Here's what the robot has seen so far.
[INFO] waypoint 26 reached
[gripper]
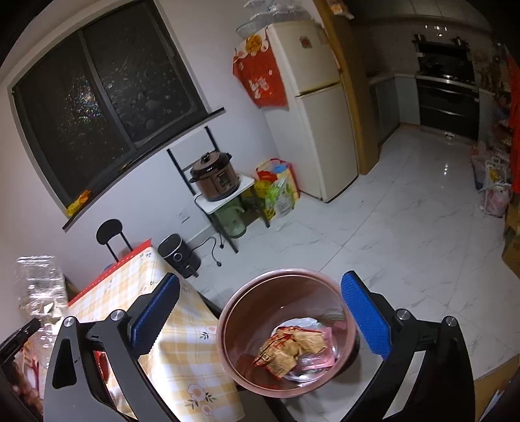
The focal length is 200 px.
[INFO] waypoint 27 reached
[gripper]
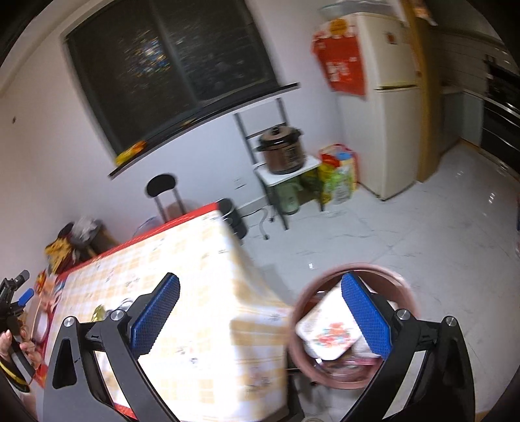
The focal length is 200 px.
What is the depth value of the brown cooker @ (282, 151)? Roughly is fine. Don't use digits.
Forty-four inches.
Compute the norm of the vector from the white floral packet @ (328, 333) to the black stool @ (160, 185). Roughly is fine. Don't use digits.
Forty-five inches.
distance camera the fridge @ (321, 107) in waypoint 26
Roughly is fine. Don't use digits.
Forty-four inches.
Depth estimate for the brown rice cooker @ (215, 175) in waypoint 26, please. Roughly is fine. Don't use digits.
Forty-six inches.
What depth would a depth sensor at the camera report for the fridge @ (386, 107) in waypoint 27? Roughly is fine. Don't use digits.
Thirty-five inches.
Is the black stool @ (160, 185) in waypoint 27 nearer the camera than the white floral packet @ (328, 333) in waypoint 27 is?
No.
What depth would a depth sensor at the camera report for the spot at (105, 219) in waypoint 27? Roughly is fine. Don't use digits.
Fifty-three inches.
